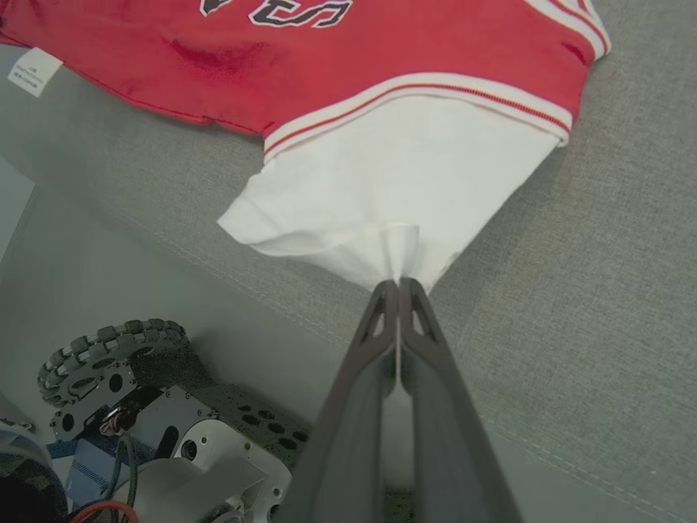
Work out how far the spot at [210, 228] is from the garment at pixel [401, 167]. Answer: approx. 167 mm
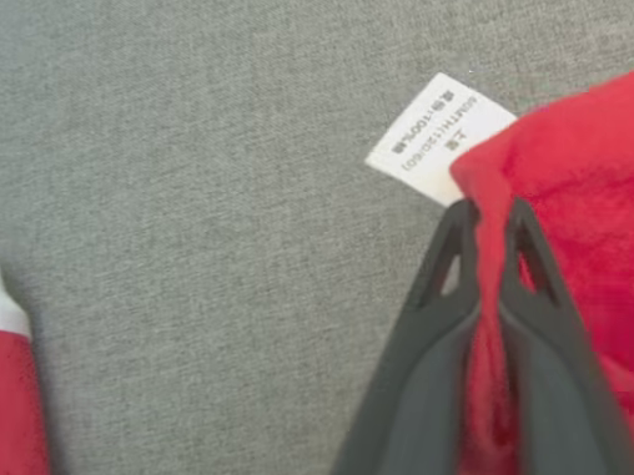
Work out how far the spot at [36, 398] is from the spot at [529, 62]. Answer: approx. 170 mm
